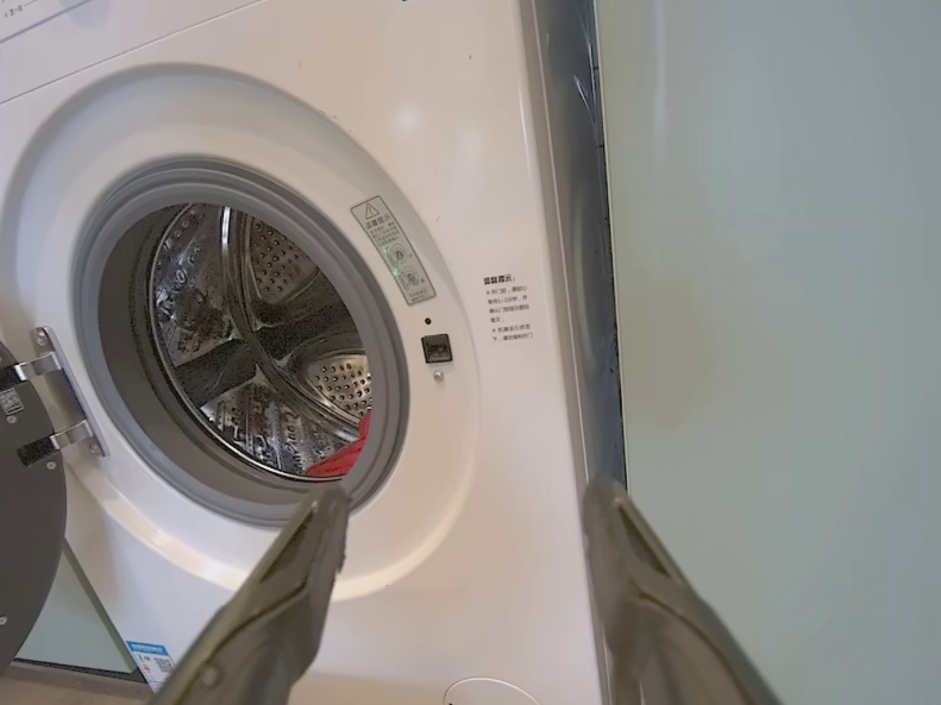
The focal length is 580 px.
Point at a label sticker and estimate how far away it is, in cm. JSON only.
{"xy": [380, 224], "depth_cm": 42.2}
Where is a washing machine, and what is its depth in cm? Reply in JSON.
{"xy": [242, 176], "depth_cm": 43.2}
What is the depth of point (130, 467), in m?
0.60
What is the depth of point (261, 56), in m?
0.38
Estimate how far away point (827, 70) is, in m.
0.32
